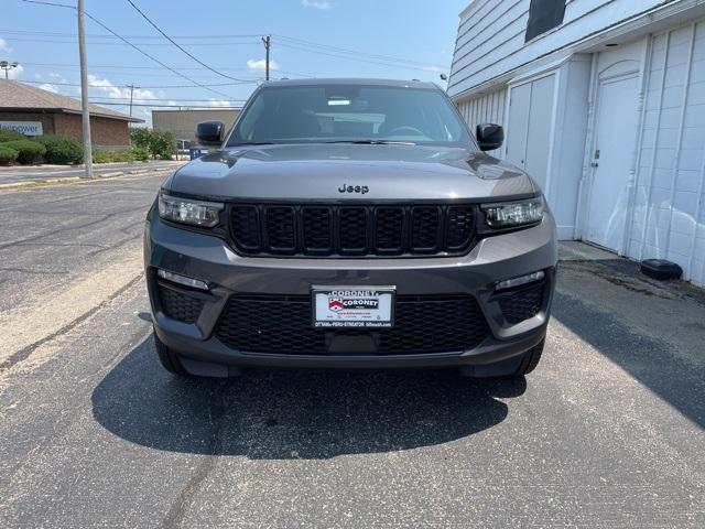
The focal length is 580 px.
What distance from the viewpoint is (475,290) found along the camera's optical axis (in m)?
2.53

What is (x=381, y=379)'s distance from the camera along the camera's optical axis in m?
3.44

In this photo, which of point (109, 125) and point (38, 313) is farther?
point (109, 125)

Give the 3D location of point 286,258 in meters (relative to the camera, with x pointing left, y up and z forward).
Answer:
(0.29, 0.03, 2.53)

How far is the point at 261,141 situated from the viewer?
12.3 feet

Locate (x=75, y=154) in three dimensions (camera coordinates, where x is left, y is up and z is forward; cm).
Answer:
(1715, 678, 3591)

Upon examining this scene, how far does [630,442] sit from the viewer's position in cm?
277

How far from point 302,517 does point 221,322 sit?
0.88m

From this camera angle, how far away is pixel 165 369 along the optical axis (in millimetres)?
3383

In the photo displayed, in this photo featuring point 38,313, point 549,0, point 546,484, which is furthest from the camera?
point 549,0

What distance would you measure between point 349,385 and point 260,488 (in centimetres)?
107

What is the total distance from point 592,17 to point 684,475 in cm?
648

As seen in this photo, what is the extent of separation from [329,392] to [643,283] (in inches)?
163

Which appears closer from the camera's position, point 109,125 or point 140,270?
point 140,270

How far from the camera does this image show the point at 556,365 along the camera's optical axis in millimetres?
3715

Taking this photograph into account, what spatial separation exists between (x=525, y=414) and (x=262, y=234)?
166 centimetres

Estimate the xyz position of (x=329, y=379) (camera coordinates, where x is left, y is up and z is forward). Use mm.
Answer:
(133, -677, 3410)

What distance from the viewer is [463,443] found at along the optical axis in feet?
8.95

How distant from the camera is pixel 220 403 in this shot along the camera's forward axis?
3113 millimetres

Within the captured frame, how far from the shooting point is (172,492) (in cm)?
233

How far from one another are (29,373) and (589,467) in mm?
3123

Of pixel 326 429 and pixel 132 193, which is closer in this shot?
pixel 326 429

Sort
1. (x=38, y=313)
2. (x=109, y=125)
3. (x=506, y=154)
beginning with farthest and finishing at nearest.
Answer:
(x=109, y=125)
(x=506, y=154)
(x=38, y=313)
